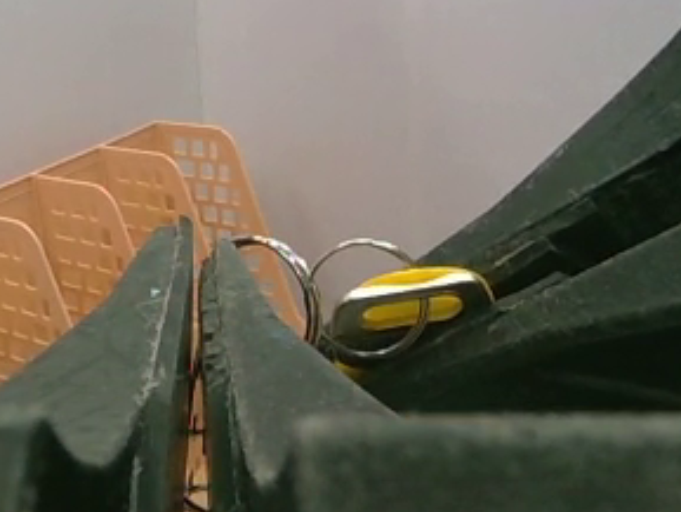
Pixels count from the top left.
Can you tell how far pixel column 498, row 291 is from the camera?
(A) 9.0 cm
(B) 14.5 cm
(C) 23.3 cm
B

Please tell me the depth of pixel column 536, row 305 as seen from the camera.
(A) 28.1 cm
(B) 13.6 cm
B

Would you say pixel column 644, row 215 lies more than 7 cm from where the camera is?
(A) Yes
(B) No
A

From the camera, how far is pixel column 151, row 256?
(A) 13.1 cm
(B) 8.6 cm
A

